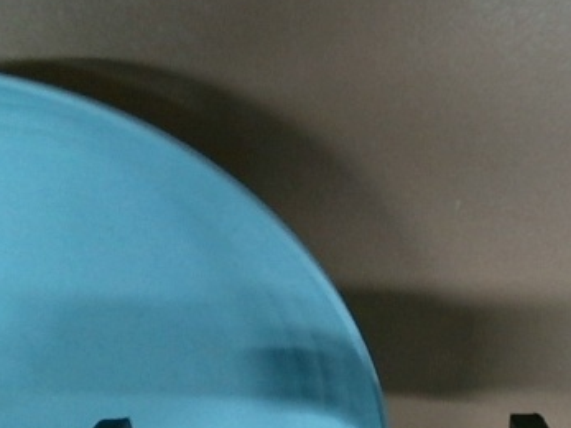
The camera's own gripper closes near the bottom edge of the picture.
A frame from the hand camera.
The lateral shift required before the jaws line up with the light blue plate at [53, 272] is 6.7 centimetres to the left.
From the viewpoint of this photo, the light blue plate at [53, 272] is 15.8 centimetres away.
